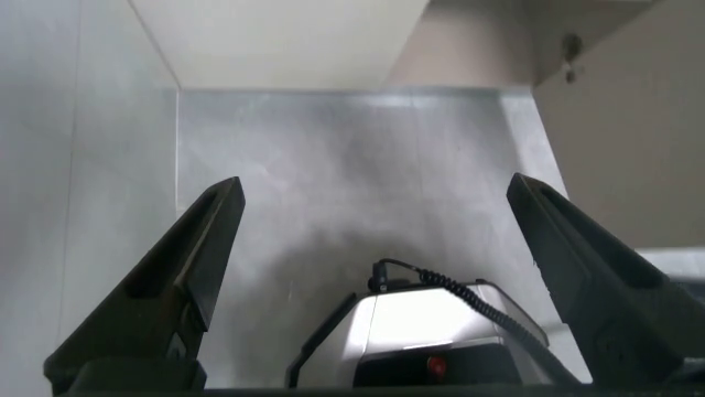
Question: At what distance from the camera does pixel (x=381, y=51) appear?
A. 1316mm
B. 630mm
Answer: B. 630mm

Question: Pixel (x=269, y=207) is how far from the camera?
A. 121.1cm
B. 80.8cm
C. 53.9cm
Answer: B. 80.8cm

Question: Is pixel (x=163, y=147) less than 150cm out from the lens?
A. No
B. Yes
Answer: B. Yes

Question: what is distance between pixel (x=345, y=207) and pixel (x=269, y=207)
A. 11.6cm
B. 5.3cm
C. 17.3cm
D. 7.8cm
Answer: C. 17.3cm

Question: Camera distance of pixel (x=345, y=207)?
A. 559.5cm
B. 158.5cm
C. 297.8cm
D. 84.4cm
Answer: D. 84.4cm

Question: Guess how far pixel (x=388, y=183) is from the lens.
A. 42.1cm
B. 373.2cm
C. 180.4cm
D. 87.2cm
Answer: D. 87.2cm

